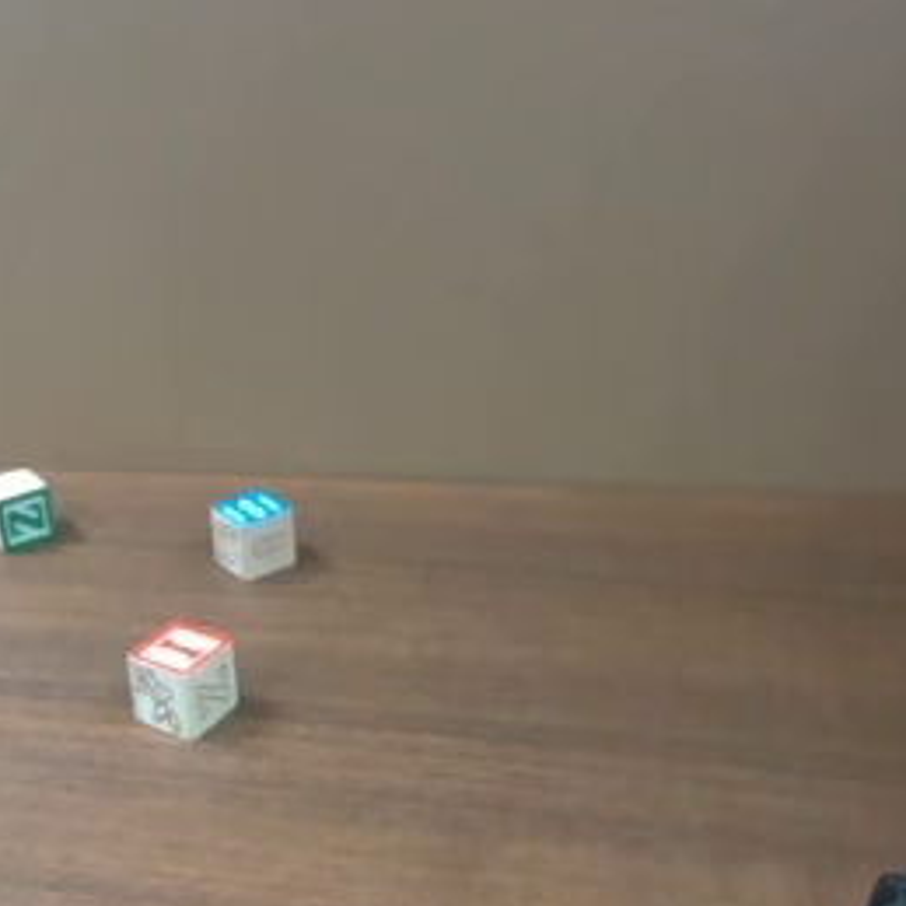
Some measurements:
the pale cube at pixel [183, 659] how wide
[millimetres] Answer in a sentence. The pale cube at pixel [183, 659] is approximately 40 mm in width.
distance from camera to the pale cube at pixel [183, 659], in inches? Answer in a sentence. From where the picture was taken, the pale cube at pixel [183, 659] is about 16.8 in away.
